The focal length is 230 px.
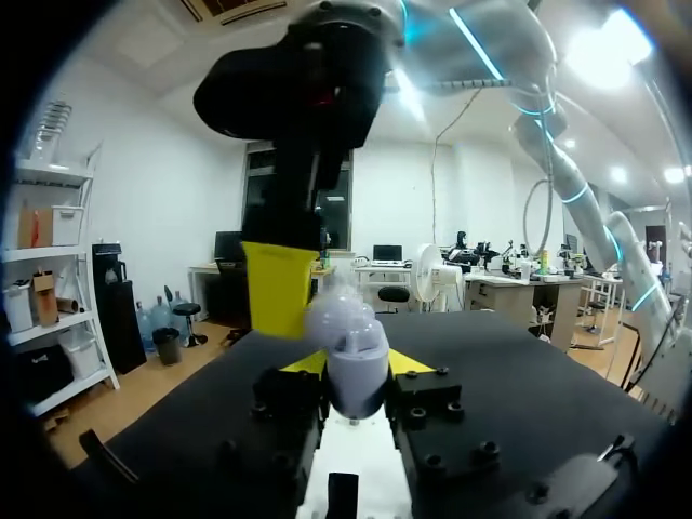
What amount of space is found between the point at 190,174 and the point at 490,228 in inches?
154.71

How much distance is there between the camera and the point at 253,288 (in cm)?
8.1

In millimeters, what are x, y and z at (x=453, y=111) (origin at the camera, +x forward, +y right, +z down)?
(1966, 1094, -1716)

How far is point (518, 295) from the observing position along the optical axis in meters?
1.303

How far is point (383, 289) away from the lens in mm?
2093

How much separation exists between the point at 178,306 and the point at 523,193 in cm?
457.2

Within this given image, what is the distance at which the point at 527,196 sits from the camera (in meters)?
2.552

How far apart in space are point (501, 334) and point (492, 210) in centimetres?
280.5

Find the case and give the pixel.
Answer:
(353, 361)

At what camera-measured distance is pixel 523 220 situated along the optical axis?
8.470 ft

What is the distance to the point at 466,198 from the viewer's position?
2.660m

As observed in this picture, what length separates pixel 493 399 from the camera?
224 millimetres

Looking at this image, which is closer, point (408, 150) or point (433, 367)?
point (433, 367)

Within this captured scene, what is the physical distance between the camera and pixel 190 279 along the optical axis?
2268 mm

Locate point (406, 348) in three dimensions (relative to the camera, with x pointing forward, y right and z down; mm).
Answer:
(421, 98, 166)

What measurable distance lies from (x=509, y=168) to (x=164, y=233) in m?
4.501

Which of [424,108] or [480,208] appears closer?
[424,108]

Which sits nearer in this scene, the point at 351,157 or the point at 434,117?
the point at 434,117
